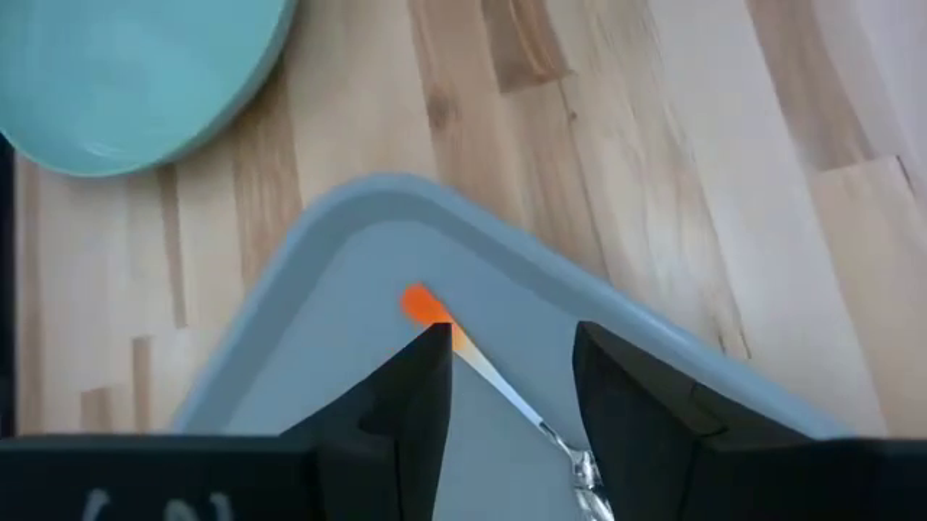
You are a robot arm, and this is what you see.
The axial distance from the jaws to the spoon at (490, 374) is 11.1 cm.
